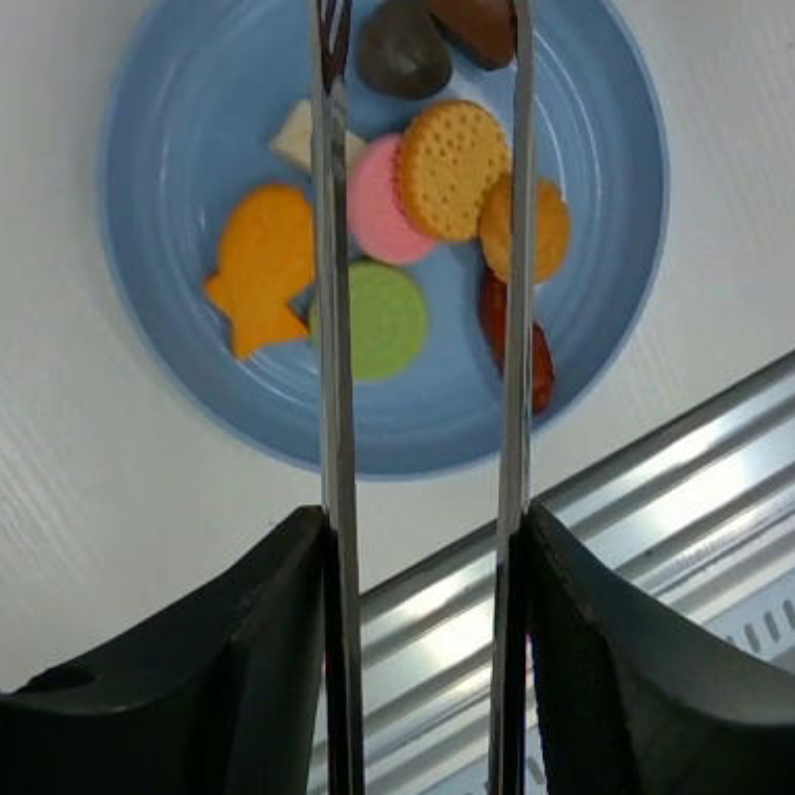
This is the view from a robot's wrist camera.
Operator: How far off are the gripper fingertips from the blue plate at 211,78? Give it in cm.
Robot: 19.6 centimetres
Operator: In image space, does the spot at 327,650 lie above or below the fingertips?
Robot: below
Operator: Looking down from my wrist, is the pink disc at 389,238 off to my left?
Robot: yes
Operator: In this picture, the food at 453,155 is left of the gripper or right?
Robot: right
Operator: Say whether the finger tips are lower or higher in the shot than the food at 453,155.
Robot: lower
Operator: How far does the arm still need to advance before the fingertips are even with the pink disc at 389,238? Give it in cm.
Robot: 15.2 centimetres
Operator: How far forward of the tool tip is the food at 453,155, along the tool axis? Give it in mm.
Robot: 169 millimetres
